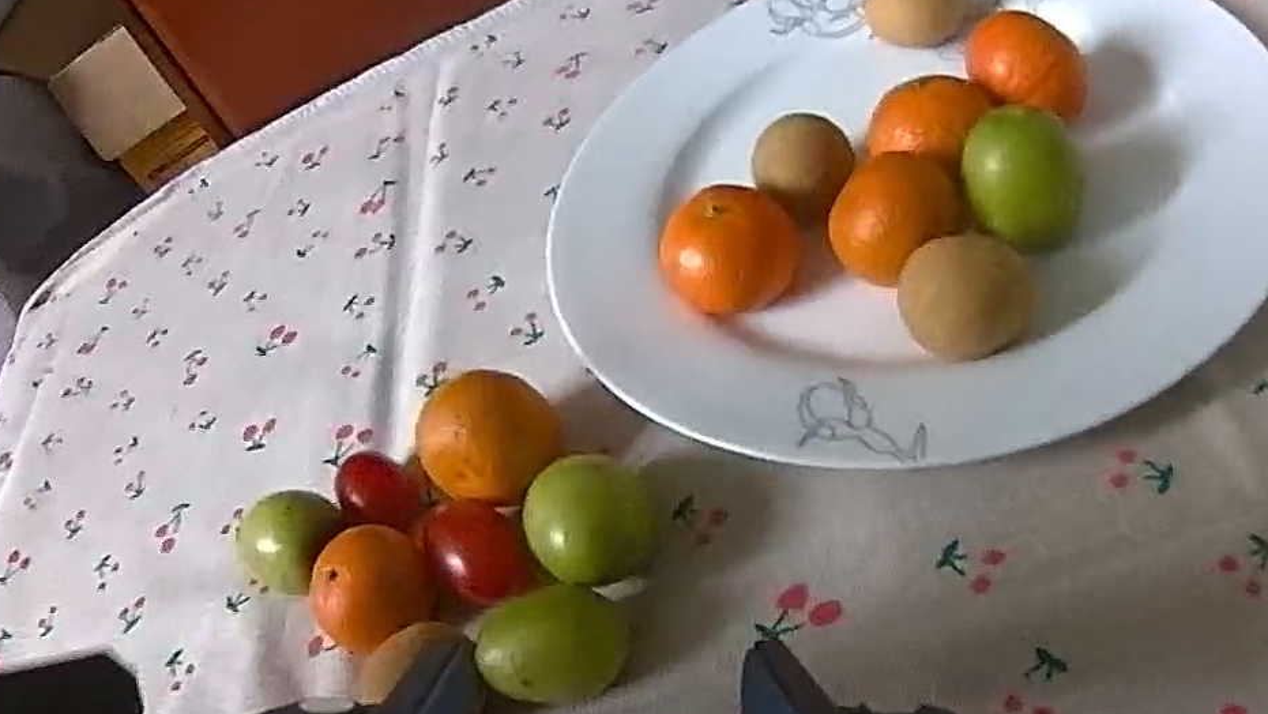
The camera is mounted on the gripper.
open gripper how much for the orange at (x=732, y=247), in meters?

0.032

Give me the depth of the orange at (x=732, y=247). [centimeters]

23.3

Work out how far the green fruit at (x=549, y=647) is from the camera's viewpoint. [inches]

7.6

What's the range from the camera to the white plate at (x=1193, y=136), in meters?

0.216

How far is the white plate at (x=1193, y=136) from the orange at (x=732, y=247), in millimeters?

123

